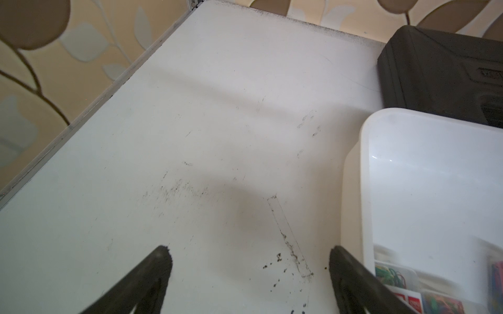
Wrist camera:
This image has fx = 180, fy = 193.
How far in front of the tool tip does the storage box @ (408, 177) sit along the approach axis, ignoring sideways offset? About 12.9 centimeters
left or right of the jaws: the storage box @ (408, 177) Right
